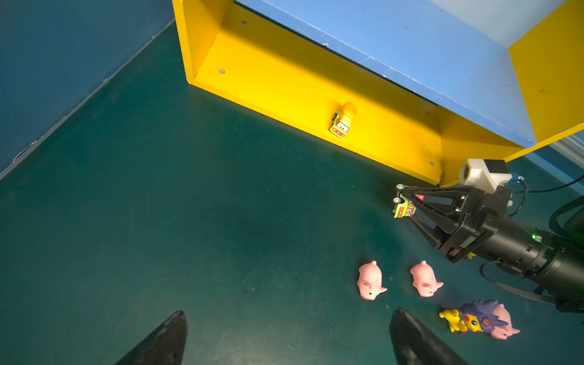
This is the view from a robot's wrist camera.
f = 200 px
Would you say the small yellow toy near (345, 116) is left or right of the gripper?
right
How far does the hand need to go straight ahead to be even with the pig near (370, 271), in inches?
5.8 inches
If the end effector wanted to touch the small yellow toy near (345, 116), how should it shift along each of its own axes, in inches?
right: 3.6 inches, up: 2.0 inches, forward: 11.3 inches
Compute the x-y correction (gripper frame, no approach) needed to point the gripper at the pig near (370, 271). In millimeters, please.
right: 113 millimeters, down: 124 millimeters
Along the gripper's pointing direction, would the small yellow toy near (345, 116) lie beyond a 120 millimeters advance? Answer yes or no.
yes
